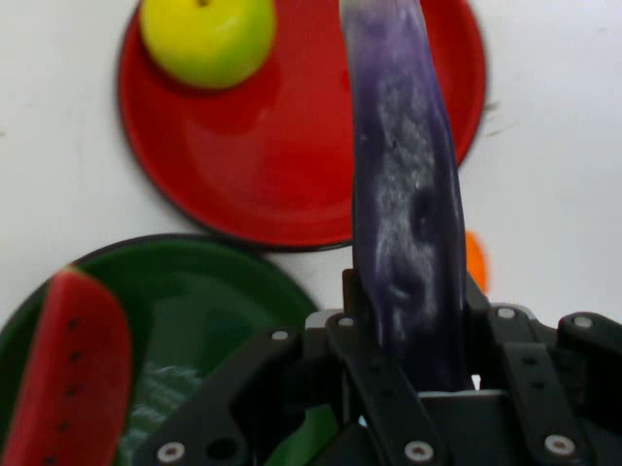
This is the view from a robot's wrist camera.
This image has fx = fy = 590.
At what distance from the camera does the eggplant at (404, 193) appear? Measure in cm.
16.4
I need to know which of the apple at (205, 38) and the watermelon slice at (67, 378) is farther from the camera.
apple
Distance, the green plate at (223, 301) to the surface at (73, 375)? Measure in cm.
9.5
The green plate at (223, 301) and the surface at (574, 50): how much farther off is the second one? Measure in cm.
5.7
